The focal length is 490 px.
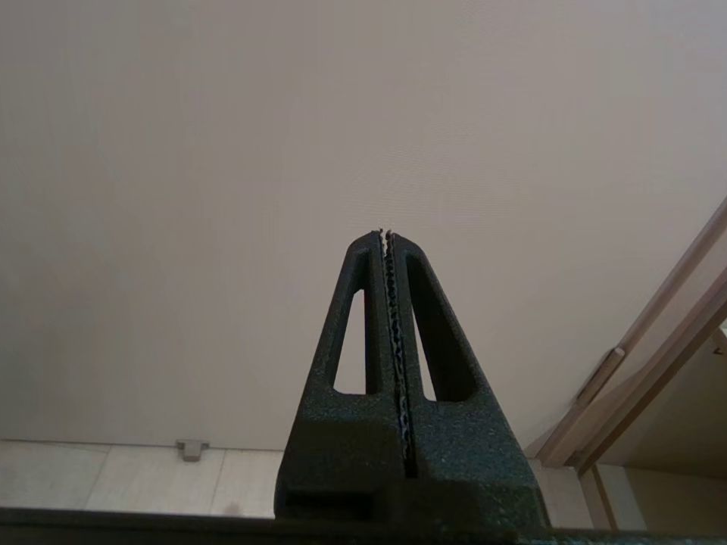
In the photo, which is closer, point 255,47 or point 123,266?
point 255,47

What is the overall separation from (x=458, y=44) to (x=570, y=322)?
0.41m

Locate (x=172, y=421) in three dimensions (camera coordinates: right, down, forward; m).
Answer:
(-0.321, 0.249, 0.788)

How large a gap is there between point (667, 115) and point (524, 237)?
17.9 cm

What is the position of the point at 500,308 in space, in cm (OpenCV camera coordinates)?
(17.8, 4.8, 64.9)

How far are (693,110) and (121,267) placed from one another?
632 mm

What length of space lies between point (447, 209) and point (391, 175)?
76 millimetres

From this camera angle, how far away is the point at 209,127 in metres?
0.46

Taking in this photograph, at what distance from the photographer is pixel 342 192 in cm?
51.9

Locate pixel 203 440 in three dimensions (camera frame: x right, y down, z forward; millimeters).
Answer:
(-283, 296, 831)

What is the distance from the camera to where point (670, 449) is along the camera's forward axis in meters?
0.84

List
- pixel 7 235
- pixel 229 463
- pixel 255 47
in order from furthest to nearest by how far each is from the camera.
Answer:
pixel 229 463, pixel 7 235, pixel 255 47

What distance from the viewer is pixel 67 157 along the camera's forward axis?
0.47m

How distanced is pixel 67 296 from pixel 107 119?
263 millimetres

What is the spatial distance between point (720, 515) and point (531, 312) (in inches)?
22.05

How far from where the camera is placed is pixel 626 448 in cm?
84.0

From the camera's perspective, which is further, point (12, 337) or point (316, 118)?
point (12, 337)

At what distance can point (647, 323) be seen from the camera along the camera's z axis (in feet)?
2.16

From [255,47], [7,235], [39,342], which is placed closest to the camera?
[255,47]

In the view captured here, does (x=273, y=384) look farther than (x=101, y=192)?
Yes

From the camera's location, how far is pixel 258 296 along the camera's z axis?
2.005ft

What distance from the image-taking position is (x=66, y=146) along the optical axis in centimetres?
46.4

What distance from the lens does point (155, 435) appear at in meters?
0.81
